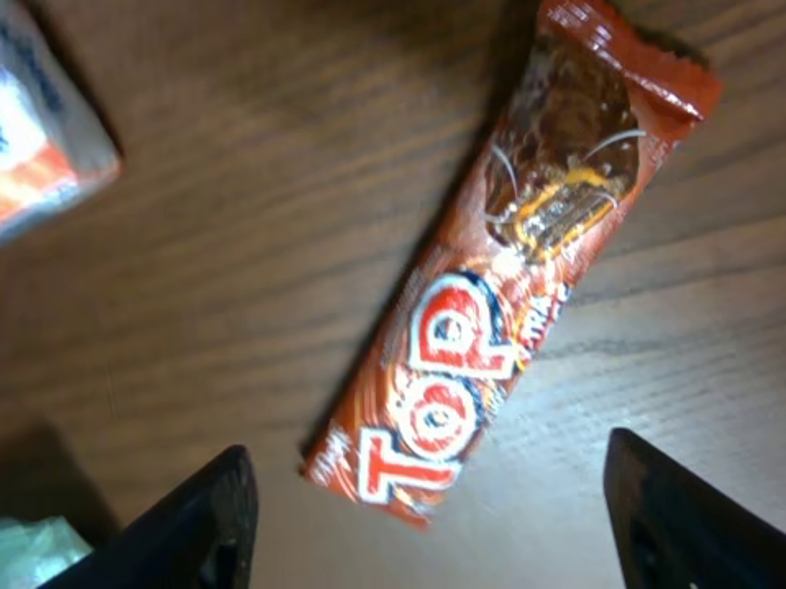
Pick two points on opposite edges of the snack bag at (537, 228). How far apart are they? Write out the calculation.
Real size ≈ 16.7 cm
Edge pixels: (391, 513), (637, 36)
Apparent size = √((637 − 391)² + (513 − 36)²) = 537 px
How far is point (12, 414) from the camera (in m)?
0.21
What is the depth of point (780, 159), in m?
0.15
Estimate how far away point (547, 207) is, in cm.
13.8
